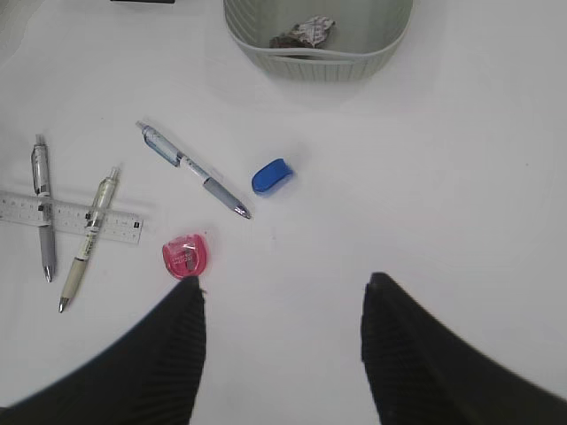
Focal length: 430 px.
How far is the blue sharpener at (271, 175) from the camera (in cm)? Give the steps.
Real size ≈ 4.0 cm
Edges: (252, 190), (287, 165)
Size in the image = √((287 − 252)² + (190 − 165)²) = 43 px
Distance from the camera = focal length × real size ÷ size in the image = 430 × 4.0 ÷ 43 = 40.0 cm
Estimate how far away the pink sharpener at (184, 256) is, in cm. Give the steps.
Real size ≈ 4.1 cm
Edges: (164, 261), (208, 252)
Size in the image = √((208 − 164)² + (261 − 252)²) = 45 px
Distance from the camera = focal length × real size ÷ size in the image = 430 × 4.1 ÷ 45 = 39.2 cm
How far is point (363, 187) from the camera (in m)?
0.413
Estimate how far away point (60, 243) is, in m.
0.438
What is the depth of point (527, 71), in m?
0.407
